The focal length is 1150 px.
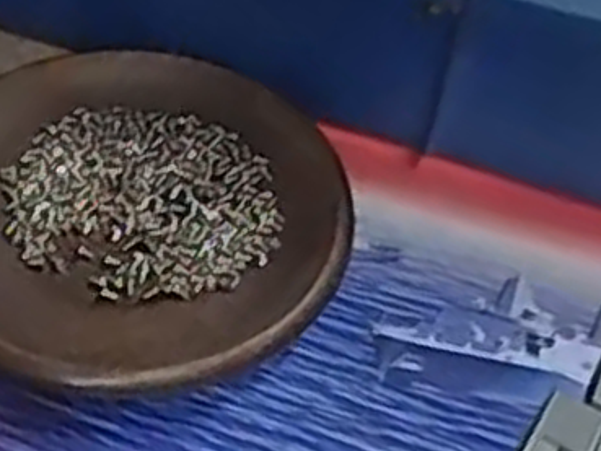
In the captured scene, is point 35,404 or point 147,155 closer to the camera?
point 35,404

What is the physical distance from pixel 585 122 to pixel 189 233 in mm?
104

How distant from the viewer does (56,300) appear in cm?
28.4

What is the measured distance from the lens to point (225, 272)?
0.294 meters

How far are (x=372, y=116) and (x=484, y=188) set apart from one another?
0.122 ft

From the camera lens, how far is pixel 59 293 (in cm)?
28.6

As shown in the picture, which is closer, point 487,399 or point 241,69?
point 487,399

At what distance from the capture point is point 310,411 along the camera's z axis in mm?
279

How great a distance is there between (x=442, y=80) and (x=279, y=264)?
2.50 inches

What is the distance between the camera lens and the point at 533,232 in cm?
32.4

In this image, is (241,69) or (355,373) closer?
(355,373)

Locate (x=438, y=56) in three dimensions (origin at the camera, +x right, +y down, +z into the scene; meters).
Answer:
(0.034, -0.042, 0.297)

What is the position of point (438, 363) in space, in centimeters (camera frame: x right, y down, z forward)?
(3.4, 3.4, 29.3)

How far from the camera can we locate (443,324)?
299mm

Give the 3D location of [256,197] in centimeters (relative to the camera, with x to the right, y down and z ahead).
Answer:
(-1.2, -0.7, 30.8)

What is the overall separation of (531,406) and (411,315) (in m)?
0.037

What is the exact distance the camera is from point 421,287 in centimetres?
30.7

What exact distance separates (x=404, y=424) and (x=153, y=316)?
65 mm

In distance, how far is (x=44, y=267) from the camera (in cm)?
29.2

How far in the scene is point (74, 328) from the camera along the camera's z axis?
27.5cm

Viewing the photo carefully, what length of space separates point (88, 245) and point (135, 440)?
2.24 inches
